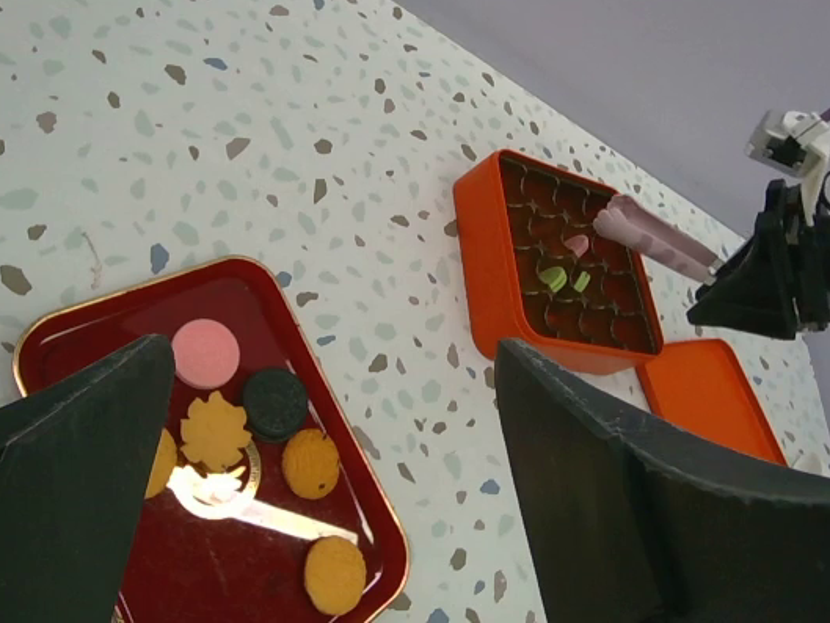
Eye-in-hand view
How far in front of the tool tip does the red tray at pixel (196,568) sit along the gripper's pointing direction, ignoring sideways offset, in cm? Answer in a sentence. In the gripper's forward direction, the gap from the tips to the red tray at pixel (196,568) measures 1.3 centimetres.
How far do the fingertips need to slide left or right to match up with the orange box at pixel (518,206), in cm? Answer in a sentence. To be in line with the orange box at pixel (518,206), the fingertips should slide 14.8 centimetres to the right.
Quick one: depth of the orange box at pixel (518,206), in cm? Answer in a sentence. The orange box at pixel (518,206) appears at a camera distance of 55.4 centimetres.
By how much, and which way, is the yellow flower-shaped cookie at pixel (215,435) off to the side of the gripper, in cm? Answer in a sentence. Relative to the jaws, the side-to-side position of the yellow flower-shaped cookie at pixel (215,435) is 8.0 centimetres to the left.
Compute the distance along the gripper's forward axis from the finger tips to the yellow flower-shaped cookie at pixel (215,435). Report lengths in cm. Answer in a sentence. The approach depth from the fingertips to the yellow flower-shaped cookie at pixel (215,435) is about 7.8 centimetres.
